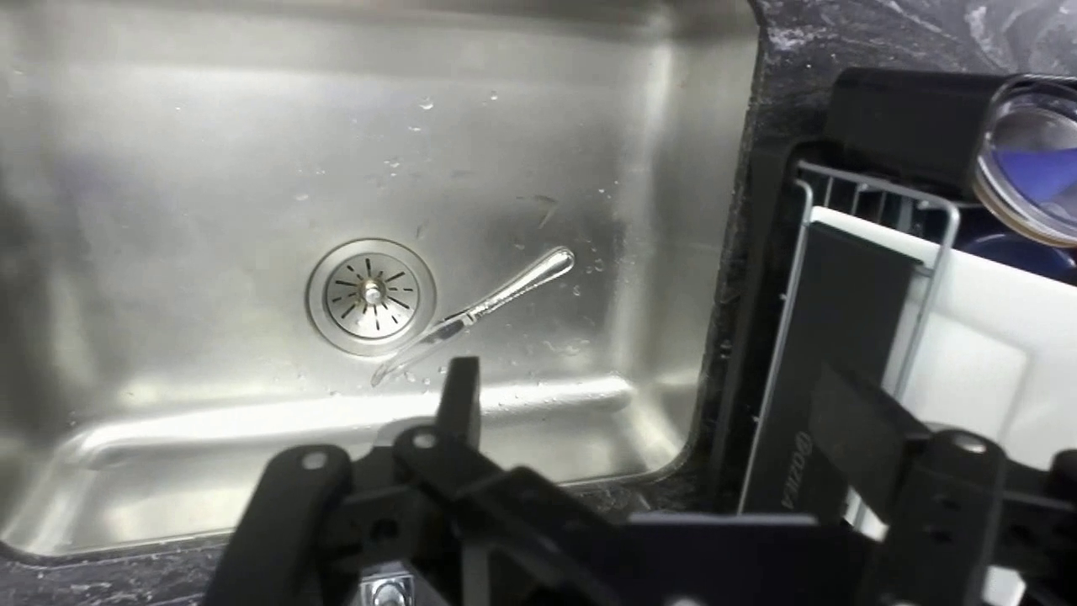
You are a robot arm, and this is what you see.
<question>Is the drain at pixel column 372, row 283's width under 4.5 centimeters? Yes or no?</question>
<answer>no</answer>
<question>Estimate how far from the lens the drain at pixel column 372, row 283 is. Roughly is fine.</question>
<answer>It's about 56 centimeters away.</answer>
